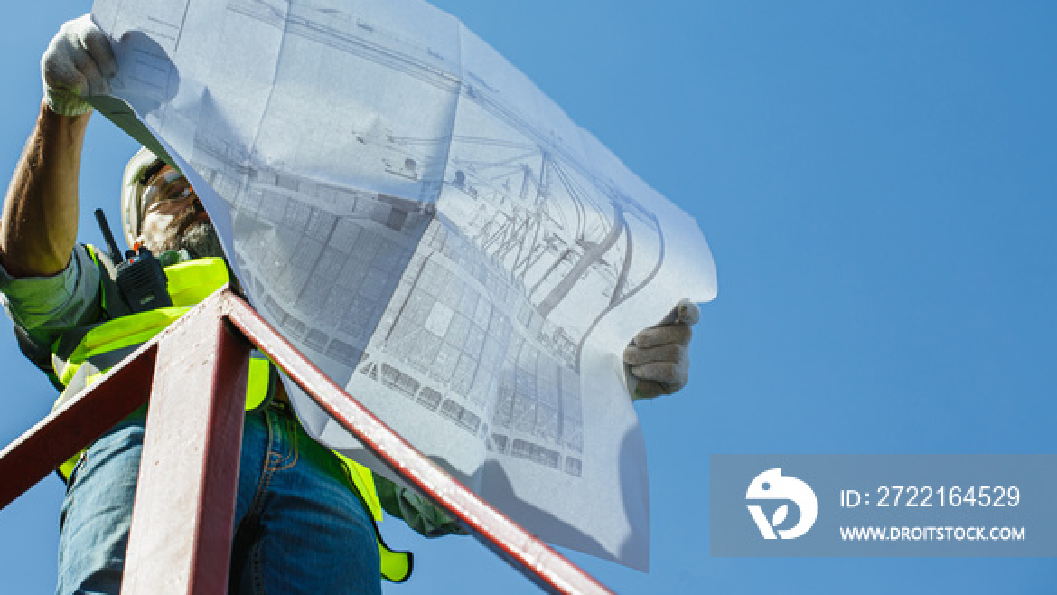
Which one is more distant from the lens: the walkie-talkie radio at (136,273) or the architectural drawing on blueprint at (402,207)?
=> the walkie-talkie radio
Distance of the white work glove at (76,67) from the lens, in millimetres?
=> ~2307mm
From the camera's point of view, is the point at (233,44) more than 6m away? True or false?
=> false
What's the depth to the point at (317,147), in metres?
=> ~2.358m
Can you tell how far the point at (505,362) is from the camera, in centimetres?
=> ~244.9cm
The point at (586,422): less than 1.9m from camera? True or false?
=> false
